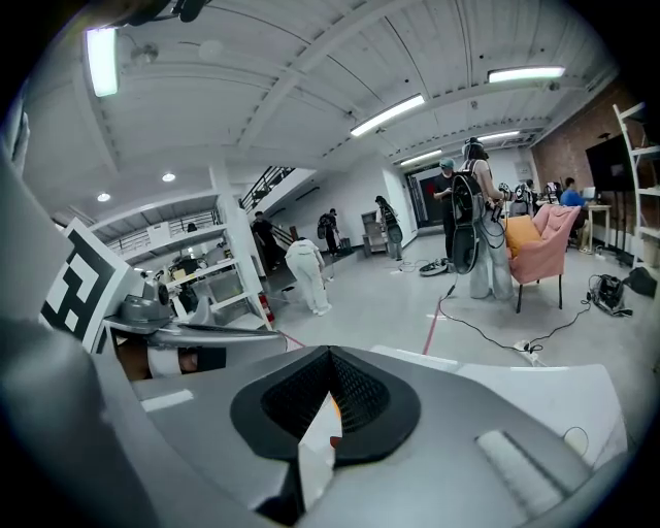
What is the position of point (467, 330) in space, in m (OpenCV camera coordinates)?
(1.104, 0.505, 0.959)

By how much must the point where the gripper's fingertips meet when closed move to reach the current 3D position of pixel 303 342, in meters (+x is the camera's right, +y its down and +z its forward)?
(-0.259, 0.719, 1.393)

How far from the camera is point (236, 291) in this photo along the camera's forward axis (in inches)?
65.05

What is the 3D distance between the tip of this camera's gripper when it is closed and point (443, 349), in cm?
127.7

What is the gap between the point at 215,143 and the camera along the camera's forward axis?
167.7cm

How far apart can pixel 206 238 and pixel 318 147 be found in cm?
280.7

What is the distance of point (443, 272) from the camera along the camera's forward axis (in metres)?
2.049

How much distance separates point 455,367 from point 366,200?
4477 millimetres

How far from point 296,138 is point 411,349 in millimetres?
3477

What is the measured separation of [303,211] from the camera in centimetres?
562.3

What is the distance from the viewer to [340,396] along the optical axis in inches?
3.40

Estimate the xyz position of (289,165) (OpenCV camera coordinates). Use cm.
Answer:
(-84.3, -212.8, 287.1)

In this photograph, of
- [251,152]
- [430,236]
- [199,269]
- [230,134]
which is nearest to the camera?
[199,269]

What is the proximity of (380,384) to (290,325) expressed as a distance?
2057mm

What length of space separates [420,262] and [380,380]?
10.704 ft

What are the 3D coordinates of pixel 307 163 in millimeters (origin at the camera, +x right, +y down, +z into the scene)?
(-480, -2285, 3046)

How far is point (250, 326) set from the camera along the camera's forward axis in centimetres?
176.5

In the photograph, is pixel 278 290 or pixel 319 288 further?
pixel 278 290

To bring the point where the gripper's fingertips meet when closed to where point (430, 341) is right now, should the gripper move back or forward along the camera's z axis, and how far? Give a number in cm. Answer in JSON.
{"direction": "forward", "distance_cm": 92.2}

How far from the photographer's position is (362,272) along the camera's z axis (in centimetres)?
322.6

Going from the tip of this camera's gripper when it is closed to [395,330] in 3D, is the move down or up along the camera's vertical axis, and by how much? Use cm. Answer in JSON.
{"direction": "down", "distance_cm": 51.9}

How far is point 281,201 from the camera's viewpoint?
508.1cm

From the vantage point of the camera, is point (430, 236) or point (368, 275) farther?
point (430, 236)

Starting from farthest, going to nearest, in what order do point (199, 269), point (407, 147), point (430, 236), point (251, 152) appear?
point (430, 236) → point (407, 147) → point (251, 152) → point (199, 269)

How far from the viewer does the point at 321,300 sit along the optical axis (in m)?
1.951

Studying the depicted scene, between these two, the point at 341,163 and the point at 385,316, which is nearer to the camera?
the point at 385,316

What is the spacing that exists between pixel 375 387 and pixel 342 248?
194.54 inches
